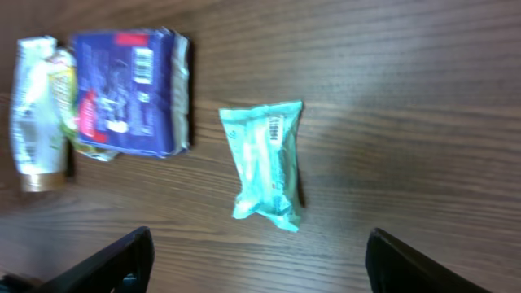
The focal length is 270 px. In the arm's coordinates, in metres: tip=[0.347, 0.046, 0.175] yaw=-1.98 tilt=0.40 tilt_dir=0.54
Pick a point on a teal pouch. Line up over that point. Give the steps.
Teal pouch: pixel (261, 127)
Going straight down, the gripper lands at: (319, 145)
Offset right in the picture ≈ -0.055 m
Offset up in the picture ≈ 0.019 m
Picture right, in the arm's axes = (cos(yaw), sin(yaw)) = (cos(-1.98), sin(-1.98)) = (-0.398, -0.917)
Picture up, in the arm's axes = (-sin(yaw), cos(yaw)) = (0.917, -0.398)
Move = offset right × picture right + offset up × picture up = -0.055 × (-0.398, -0.917) + 0.019 × (0.917, -0.398) = (0.039, 0.043) m
Goal = tip + move = (0.347, 0.046) + (0.039, 0.043) = (0.386, 0.089) m
Distance to move = √(0.039² + 0.043²) = 0.058 m
Lined up to begin with (within 0.02 m)? 0.058 ≥ 0.02, so no
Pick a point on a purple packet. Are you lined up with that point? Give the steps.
Purple packet: pixel (133, 64)
Going straight down, the gripper lands at: (319, 145)
Offset right in the picture ≈ -0.180 m
Offset up in the picture ≈ 0.079 m
Picture right, in the arm's axes = (cos(yaw), sin(yaw)) = (cos(-1.98), sin(-1.98)) = (-0.398, -0.917)
Picture up, in the arm's axes = (-sin(yaw), cos(yaw)) = (0.917, -0.398)
Move = offset right × picture right + offset up × picture up = -0.180 × (-0.398, -0.917) + 0.079 × (0.917, -0.398) = (0.144, 0.134) m
Goal = tip + move = (0.347, 0.046) + (0.144, 0.134) = (0.491, 0.180) m
Distance to move = √(0.144² + 0.134²) = 0.197 m
Lined up (within 0.02 m)? 0.197 ≥ 0.02, so no
